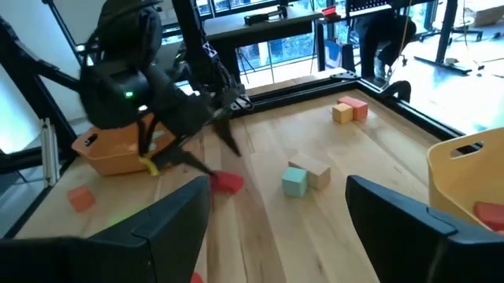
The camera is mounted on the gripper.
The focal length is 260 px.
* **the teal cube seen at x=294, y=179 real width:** 3.7 centimetres
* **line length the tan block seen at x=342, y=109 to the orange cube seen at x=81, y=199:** 50.6 centimetres
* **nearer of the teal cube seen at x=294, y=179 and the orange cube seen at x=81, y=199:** the teal cube
